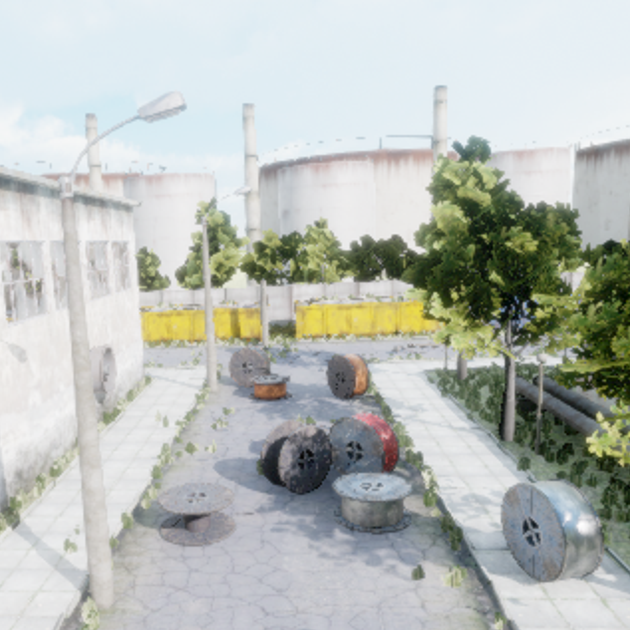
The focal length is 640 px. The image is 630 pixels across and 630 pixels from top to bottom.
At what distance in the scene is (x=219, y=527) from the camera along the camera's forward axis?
54.3ft

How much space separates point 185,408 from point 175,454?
725 centimetres

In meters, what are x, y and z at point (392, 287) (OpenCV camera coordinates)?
(6.23, -2.14, 56.93)

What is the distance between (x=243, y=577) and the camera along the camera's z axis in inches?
556

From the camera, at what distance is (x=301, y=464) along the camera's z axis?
1946cm

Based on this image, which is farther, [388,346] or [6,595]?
[388,346]

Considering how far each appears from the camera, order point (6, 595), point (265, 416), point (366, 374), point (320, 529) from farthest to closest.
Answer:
point (366, 374) → point (265, 416) → point (320, 529) → point (6, 595)

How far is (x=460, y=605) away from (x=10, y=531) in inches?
456

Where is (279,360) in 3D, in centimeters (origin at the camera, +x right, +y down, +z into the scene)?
(-253, 309, 4105)

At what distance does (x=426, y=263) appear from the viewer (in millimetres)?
23348

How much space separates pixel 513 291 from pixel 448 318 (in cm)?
228

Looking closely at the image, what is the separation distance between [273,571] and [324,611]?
1933mm

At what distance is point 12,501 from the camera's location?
17424 mm

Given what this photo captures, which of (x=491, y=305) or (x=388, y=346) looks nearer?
(x=491, y=305)

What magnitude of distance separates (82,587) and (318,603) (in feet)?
17.2

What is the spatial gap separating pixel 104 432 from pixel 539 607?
17.7m

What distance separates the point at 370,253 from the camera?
61.2 metres

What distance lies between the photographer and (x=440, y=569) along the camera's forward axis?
581 inches

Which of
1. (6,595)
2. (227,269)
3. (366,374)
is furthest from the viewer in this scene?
(227,269)

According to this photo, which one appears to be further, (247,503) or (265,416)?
(265,416)

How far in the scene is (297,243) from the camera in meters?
61.4

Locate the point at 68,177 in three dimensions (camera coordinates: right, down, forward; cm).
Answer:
(-477, -261, 1182)

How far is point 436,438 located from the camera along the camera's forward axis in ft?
80.2
